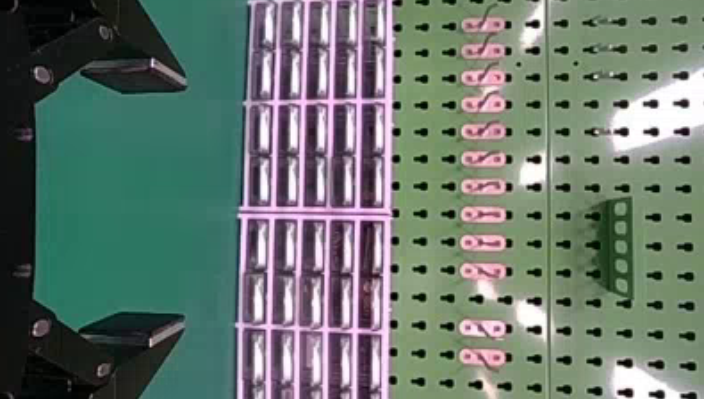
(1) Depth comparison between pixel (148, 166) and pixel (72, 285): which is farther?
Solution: Pixel (148, 166)
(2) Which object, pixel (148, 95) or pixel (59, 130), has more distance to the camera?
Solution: Pixel (148, 95)
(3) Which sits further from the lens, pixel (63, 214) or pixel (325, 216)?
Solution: Pixel (325, 216)
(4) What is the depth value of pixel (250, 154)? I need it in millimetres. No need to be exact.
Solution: 579 millimeters
